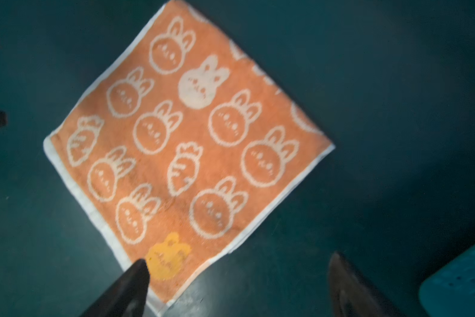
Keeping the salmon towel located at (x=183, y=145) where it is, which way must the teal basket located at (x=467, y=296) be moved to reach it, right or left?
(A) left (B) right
A
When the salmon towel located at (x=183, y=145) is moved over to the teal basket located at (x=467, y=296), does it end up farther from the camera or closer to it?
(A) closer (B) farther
A
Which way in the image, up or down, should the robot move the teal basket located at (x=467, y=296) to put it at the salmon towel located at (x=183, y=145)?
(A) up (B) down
A
